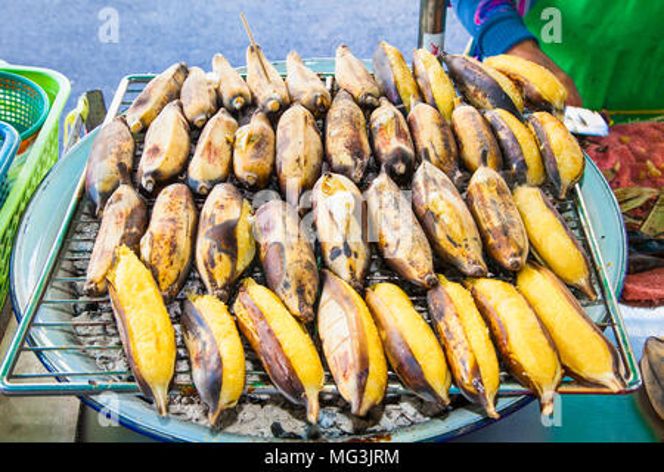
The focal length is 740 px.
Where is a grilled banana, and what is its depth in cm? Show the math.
Pixel: (143, 326)
Edges: (121, 247), (166, 413)
Size in the image = sqrt((166 - 121)**2 + (413 - 247)**2) = 172 px
True size ~ 12.0 cm
Depth = focal length * true size / size in the image = 740 * 12.0 / 172 = 51.6 cm
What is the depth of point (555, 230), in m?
0.578
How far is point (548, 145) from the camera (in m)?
0.643
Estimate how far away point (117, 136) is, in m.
0.658
